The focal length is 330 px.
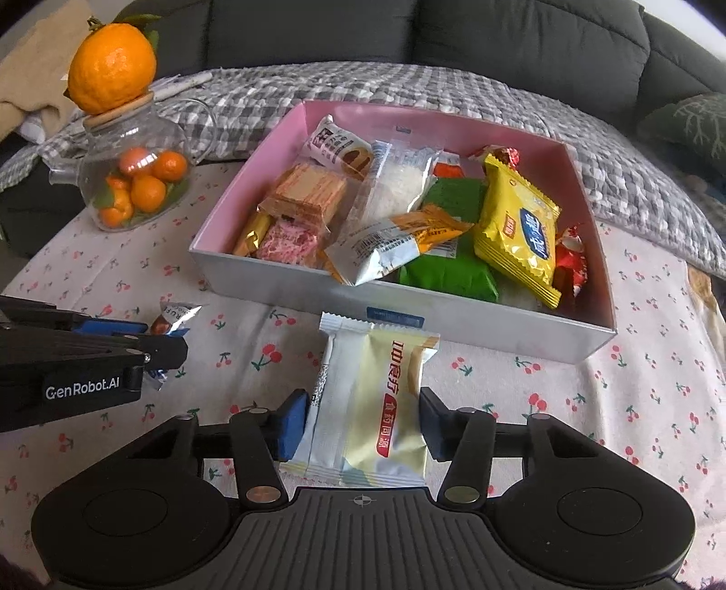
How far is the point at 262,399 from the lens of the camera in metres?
0.170

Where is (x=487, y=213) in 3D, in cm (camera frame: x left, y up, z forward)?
(-6.5, 5.3, 16.6)

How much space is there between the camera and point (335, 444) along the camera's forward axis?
0.125 m

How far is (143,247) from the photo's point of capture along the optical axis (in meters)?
0.263

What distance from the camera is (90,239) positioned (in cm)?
27.9

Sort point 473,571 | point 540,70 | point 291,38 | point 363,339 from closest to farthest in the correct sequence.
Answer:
point 473,571, point 363,339, point 540,70, point 291,38

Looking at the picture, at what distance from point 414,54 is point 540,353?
2.511 ft

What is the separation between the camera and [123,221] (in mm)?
277

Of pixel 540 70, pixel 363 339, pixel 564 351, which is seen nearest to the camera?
pixel 363 339

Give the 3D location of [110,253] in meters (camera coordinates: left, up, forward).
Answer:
(0.247, 0.058, 0.260)

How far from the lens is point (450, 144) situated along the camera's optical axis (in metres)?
0.278

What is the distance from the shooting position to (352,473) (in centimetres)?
12.1

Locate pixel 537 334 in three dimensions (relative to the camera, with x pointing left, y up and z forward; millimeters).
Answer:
(-95, -11, 168)

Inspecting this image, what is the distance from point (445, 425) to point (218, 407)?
4.95 inches

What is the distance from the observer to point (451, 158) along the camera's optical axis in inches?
10.76

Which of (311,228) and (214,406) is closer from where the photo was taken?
(214,406)

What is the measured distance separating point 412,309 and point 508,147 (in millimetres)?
203

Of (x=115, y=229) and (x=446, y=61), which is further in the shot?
(x=446, y=61)

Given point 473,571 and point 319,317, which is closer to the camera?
point 473,571

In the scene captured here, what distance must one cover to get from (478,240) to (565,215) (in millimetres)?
131

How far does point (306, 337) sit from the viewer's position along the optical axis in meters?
0.196

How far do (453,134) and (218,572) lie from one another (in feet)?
1.068

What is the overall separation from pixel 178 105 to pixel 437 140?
39.7 cm
